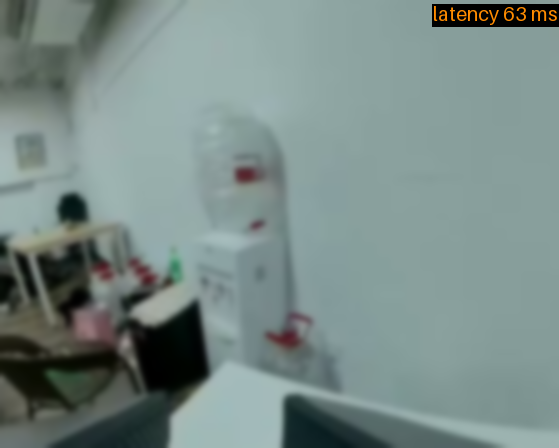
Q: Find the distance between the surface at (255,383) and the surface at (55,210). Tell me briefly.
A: Looks like 15.3ft.
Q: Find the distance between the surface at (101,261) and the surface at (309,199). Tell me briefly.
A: Just about 11.6ft.
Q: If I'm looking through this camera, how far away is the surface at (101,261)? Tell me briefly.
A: About 10.9ft.
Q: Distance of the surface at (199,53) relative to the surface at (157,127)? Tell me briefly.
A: About 2.0ft, straight-line.
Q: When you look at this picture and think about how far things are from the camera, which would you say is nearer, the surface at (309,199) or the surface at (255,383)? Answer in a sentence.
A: It looks like the surface at (255,383) is nearer.
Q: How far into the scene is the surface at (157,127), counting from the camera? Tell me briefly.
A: Around 5.5ft.
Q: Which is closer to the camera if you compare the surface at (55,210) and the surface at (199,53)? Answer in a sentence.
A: That's the surface at (199,53).
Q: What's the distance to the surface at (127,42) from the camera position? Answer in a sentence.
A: The depth is 5.9ft.
